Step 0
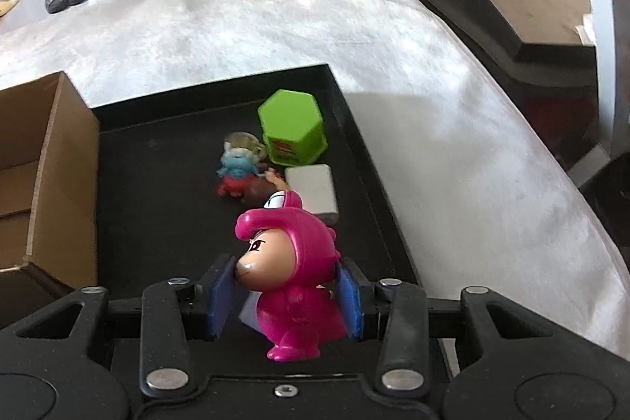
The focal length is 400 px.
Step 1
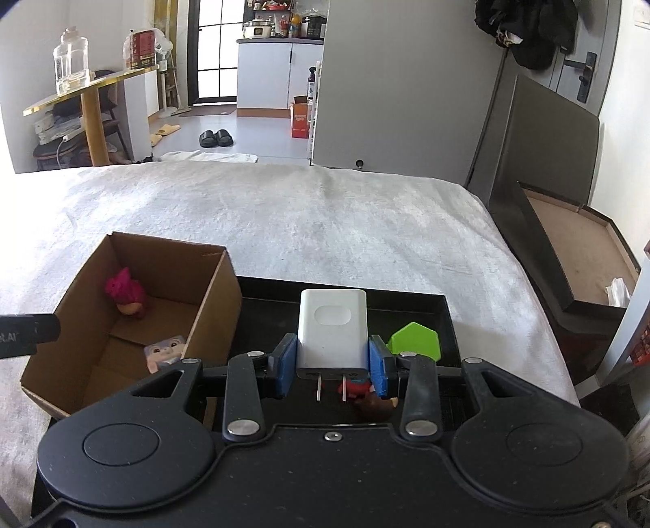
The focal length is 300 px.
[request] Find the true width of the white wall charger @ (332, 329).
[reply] 3.1 cm
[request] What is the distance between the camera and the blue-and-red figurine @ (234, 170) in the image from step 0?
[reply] 32.2 cm
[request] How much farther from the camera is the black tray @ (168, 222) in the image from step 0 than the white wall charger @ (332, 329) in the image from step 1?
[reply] 18.2 cm
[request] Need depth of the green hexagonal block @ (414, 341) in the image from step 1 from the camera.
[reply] 27.0 cm
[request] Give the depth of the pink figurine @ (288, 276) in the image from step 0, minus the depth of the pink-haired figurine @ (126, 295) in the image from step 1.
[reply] -13.3 cm
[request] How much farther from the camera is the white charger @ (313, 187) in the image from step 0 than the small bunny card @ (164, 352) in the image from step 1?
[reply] 7.6 cm
